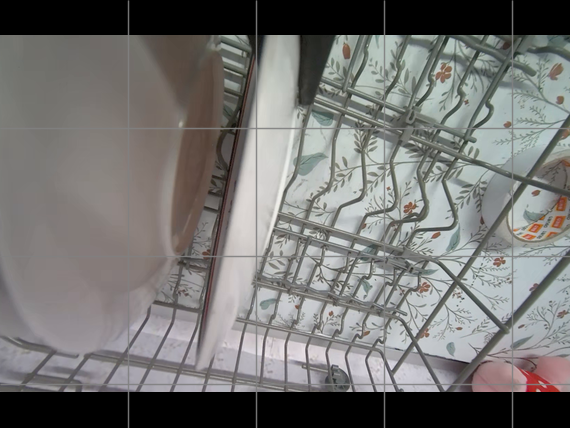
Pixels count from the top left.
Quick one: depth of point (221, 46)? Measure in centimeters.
Roughly 18.5 cm.
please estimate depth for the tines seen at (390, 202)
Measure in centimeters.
Roughly 23.5 cm.
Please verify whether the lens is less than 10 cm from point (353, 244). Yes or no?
No.
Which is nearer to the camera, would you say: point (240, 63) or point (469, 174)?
Point (240, 63).
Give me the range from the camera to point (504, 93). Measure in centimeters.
Roughly 20.1 cm.
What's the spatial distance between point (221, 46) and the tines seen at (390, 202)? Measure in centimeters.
Roughly 19.8 cm.
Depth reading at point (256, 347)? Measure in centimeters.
Roughly 29.3 cm.
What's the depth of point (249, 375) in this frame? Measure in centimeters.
Roughly 26.8 cm.
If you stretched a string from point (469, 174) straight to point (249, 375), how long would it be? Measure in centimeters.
Roughly 31.4 cm.
